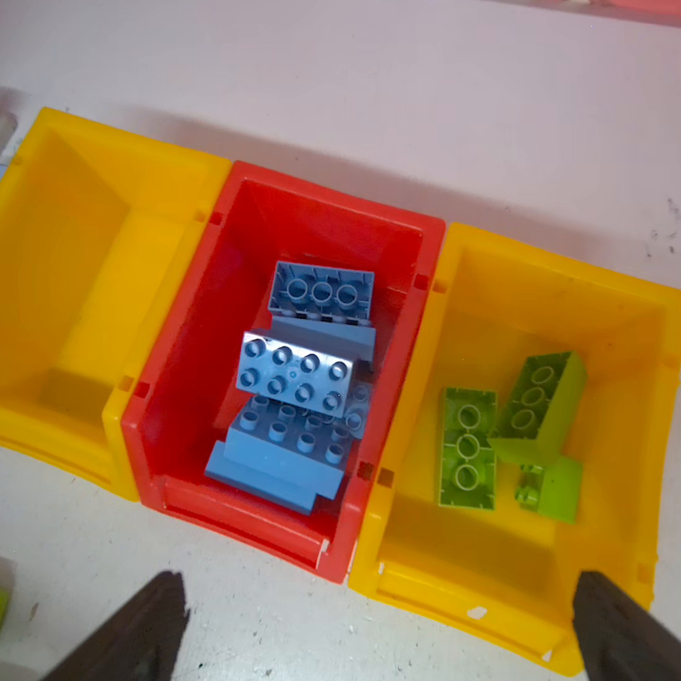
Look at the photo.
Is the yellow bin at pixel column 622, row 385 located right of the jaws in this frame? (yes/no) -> Yes
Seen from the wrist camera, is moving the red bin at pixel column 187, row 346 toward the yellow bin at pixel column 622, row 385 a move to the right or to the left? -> right
